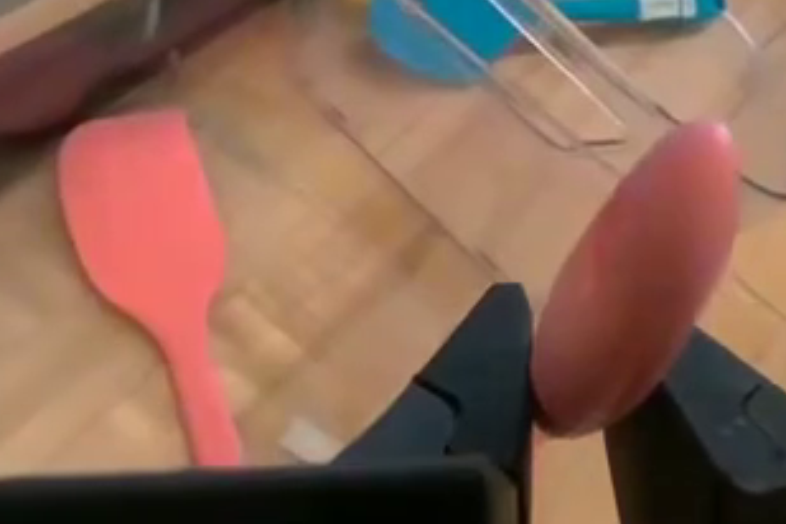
Can you estimate how long the orange spoon at [644, 268] is?
3.4cm

Which is the more faraway one, the blue spoon at [677, 6] or the orange spoon at [644, 268]?
the blue spoon

Hey, how wide's the orange spoon at [644, 268]?
1.3cm

